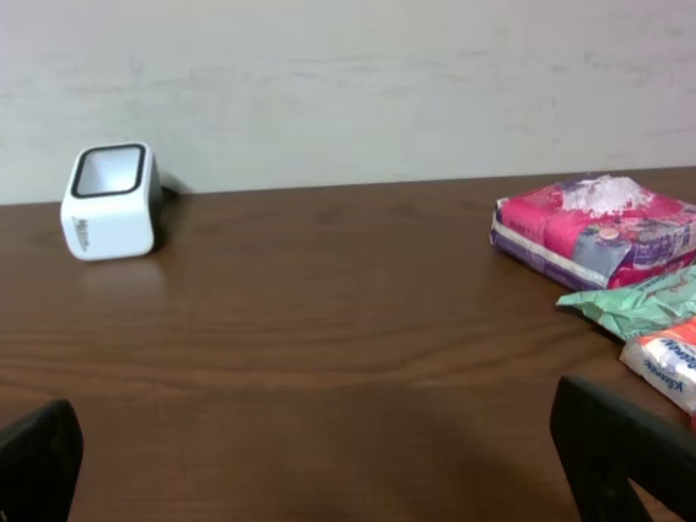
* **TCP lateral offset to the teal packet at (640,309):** 232 mm to the right
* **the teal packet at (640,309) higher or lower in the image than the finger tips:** higher
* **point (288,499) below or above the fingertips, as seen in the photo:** below
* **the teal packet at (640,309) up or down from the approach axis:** down
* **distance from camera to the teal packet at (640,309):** 321 mm
